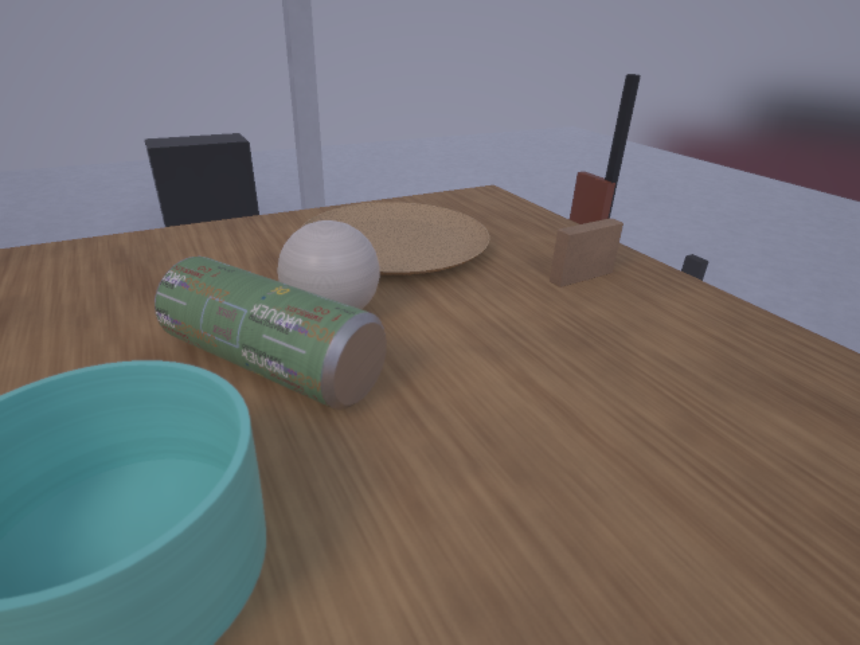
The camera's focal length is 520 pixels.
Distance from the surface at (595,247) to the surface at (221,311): 28 centimeters
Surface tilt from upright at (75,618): 1°
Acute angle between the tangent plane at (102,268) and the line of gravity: 90°
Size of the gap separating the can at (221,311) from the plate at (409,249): 8 centimeters
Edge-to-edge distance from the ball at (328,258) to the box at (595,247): 14 centimeters
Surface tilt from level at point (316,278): 73°
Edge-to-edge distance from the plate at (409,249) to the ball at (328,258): 2 centimeters
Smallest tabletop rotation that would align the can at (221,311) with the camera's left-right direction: 31°
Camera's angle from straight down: 59°
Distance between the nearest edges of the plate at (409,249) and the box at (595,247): 6 centimeters
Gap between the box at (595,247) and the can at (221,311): 18 centimeters
